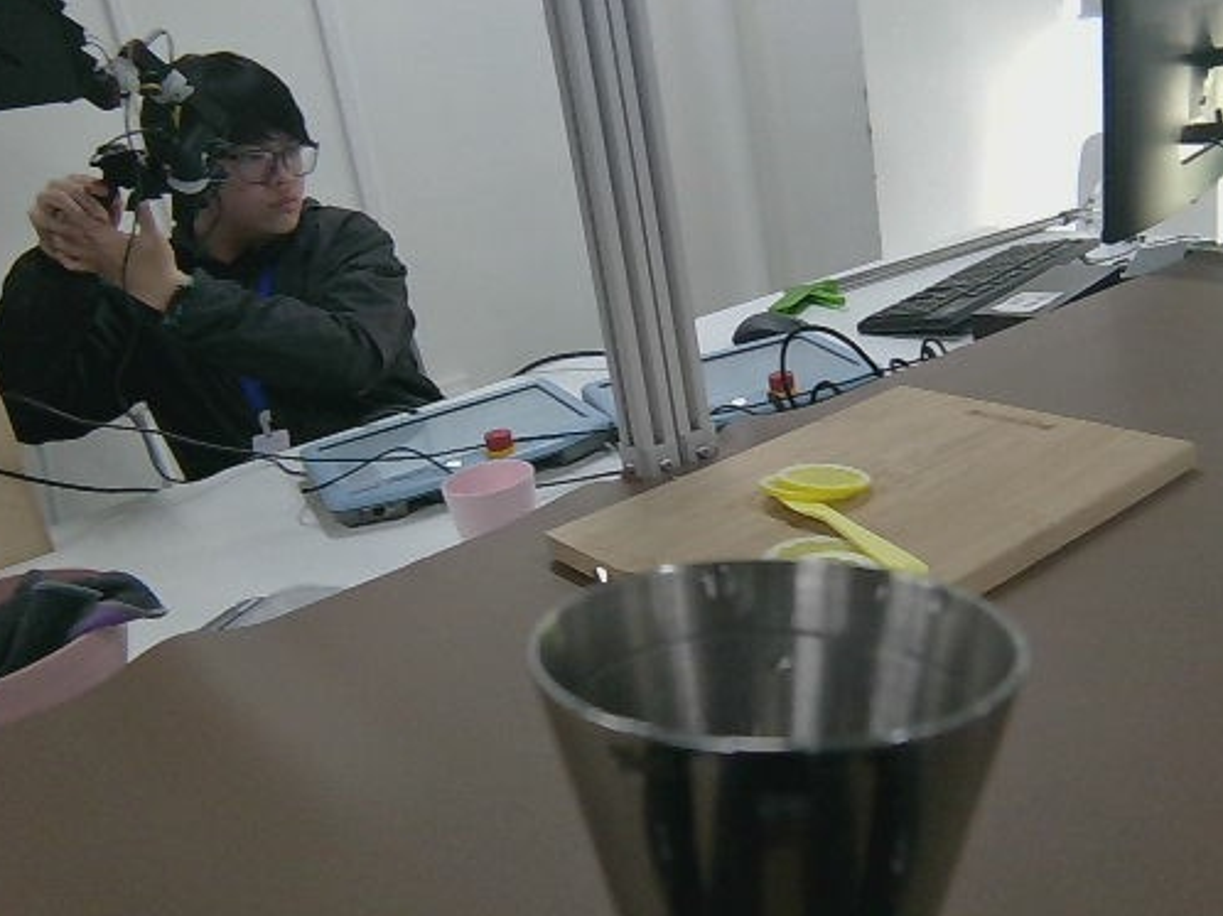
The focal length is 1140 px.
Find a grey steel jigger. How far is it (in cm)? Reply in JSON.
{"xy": [850, 757], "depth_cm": 19.0}
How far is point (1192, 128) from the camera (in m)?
1.320
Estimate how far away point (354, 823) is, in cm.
48.5
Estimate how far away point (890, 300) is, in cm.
164.0
